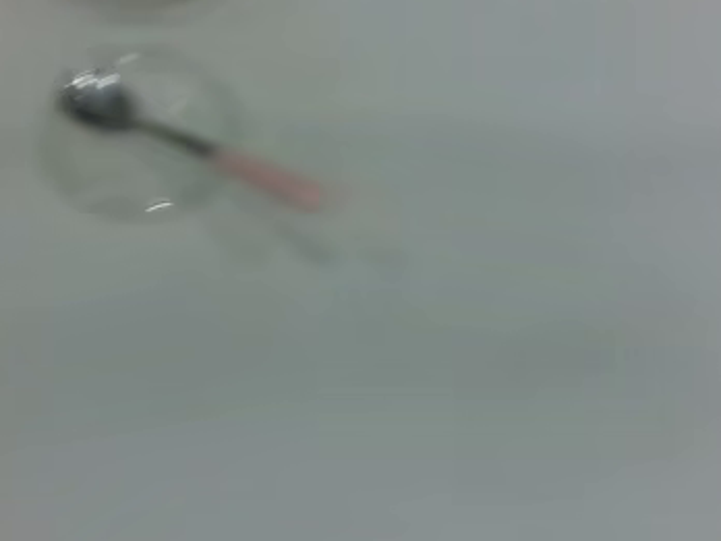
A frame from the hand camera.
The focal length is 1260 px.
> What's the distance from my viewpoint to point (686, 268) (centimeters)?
53.2 centimeters
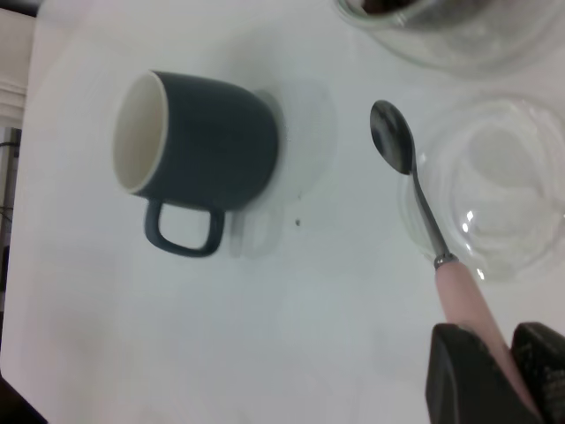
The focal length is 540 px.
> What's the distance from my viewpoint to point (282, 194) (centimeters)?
36.6 centimeters
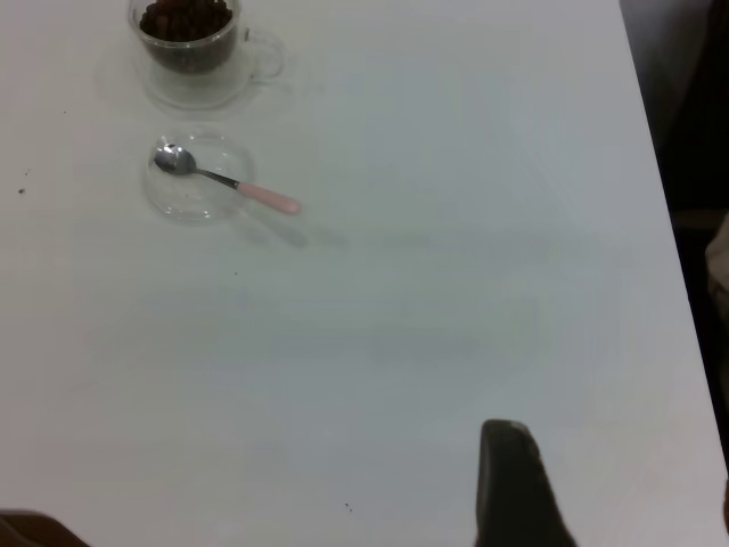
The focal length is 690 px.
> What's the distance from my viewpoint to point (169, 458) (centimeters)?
45.5 centimeters
